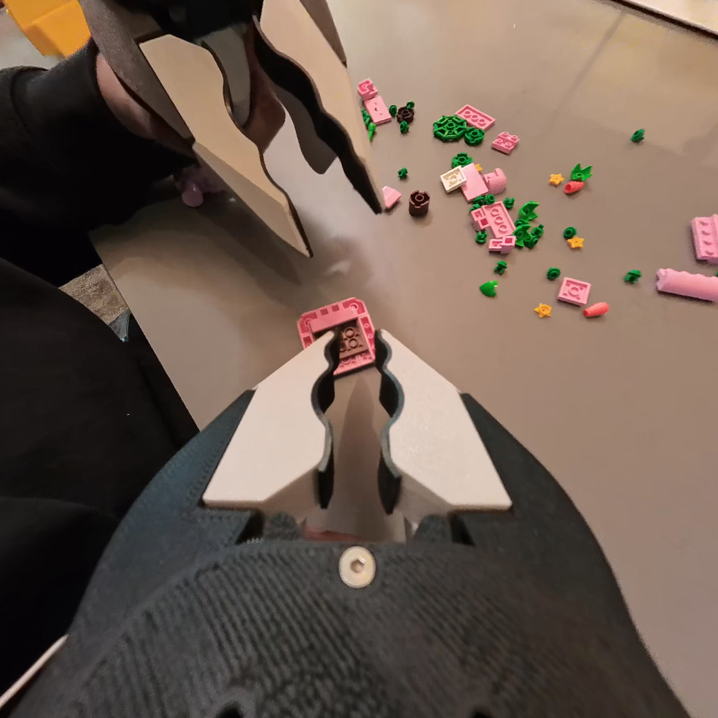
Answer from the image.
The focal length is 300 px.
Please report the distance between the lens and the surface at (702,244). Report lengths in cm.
19.7 centimeters

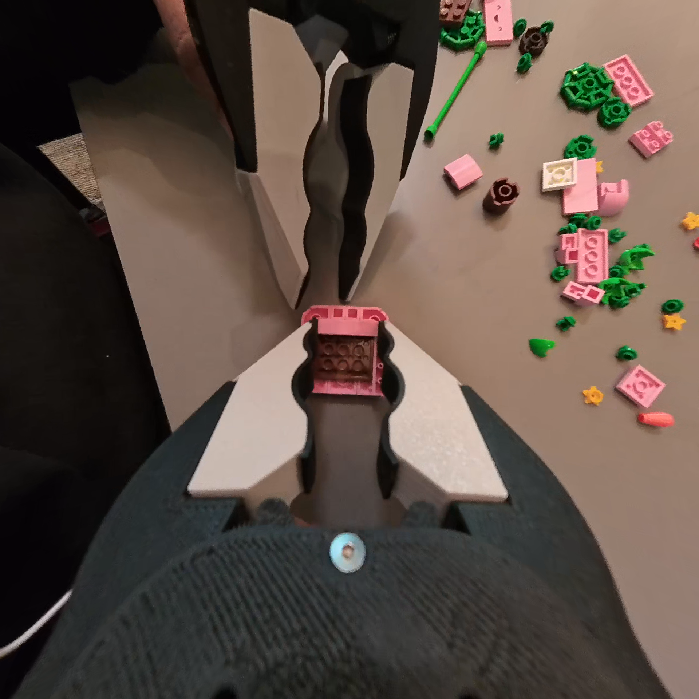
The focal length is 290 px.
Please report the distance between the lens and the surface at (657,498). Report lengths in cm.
15.0 centimeters

